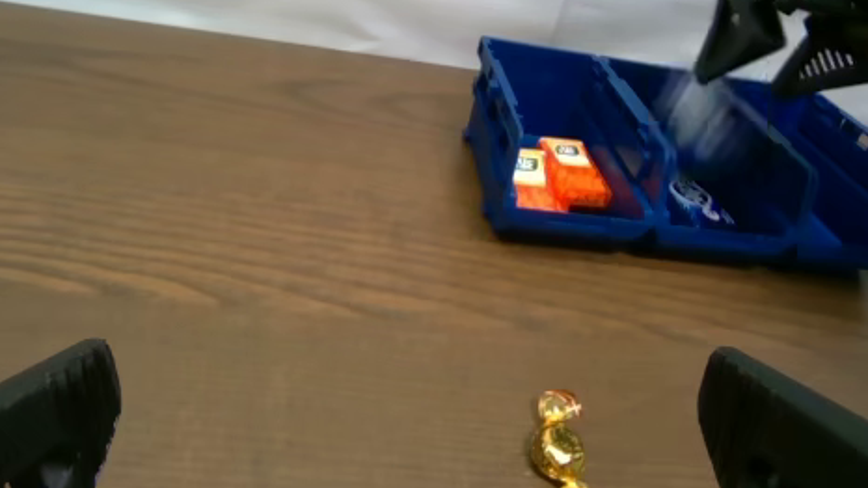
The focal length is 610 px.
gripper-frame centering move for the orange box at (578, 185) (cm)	10.1 right and 11.9 down
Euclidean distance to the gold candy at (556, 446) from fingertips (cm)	19.9
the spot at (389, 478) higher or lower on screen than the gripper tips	lower
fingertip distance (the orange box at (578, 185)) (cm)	32.5
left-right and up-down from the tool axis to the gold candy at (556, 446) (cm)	6.2 right and 15.3 down
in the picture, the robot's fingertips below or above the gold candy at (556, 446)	above
